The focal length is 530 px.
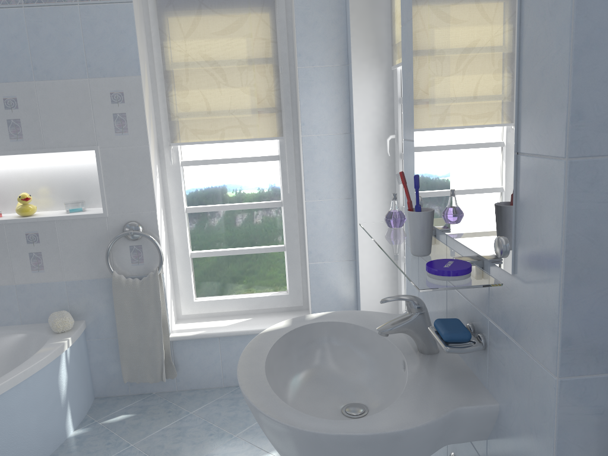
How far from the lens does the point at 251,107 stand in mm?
2780

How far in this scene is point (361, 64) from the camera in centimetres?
251

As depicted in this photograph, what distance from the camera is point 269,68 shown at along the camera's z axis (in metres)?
2.75

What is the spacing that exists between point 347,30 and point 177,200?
1249 mm

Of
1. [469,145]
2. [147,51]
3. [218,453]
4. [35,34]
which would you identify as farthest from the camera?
[147,51]

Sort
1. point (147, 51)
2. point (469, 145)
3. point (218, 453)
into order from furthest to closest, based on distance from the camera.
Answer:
point (147, 51), point (218, 453), point (469, 145)

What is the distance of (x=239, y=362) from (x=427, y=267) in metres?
0.54

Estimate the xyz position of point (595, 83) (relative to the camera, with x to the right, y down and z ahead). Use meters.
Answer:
(0.40, -0.20, 0.72)

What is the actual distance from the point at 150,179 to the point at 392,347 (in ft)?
5.68

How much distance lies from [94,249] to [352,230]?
1336 mm

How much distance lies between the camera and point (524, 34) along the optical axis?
829 mm

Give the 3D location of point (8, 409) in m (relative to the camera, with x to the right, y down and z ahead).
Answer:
(-1.20, 0.74, 2.14)

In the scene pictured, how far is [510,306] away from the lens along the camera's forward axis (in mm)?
945

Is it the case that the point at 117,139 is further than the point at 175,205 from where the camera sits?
No

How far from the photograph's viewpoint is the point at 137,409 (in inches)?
107

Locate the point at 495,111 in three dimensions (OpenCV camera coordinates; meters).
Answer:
(0.34, -0.21, 0.94)

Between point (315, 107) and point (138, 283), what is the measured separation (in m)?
1.27

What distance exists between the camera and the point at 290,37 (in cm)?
276

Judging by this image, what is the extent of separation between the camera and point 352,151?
2.64 metres

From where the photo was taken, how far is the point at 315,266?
110 inches

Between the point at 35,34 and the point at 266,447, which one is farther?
the point at 35,34

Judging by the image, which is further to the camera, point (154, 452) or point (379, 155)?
point (379, 155)

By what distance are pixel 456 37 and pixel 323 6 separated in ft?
5.24
